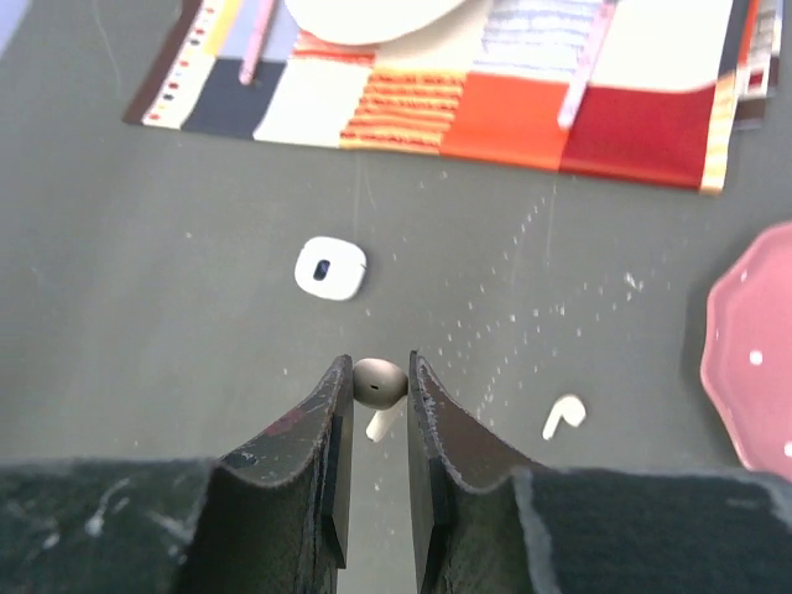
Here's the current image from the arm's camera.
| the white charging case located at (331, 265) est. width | 2 in |
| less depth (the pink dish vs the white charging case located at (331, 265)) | the pink dish |
